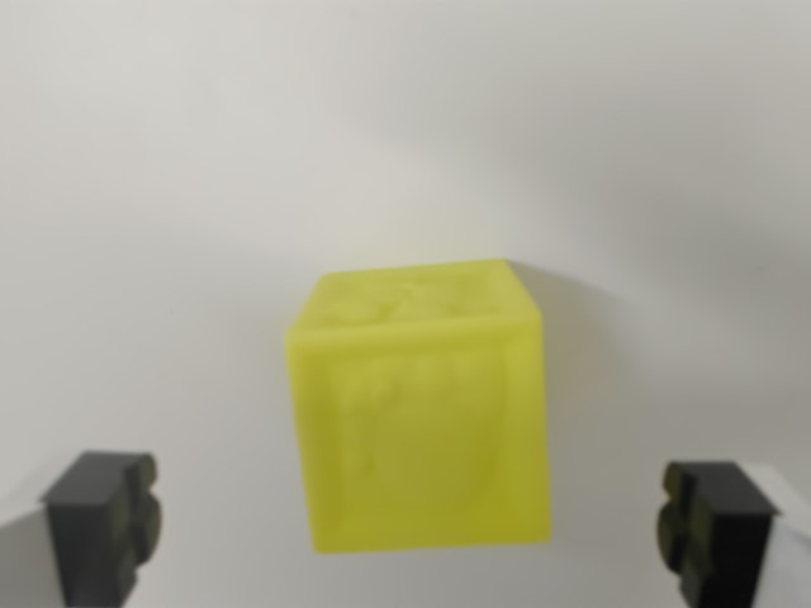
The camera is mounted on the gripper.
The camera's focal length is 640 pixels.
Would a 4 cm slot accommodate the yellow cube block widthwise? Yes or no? no
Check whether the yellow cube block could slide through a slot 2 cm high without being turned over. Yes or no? no
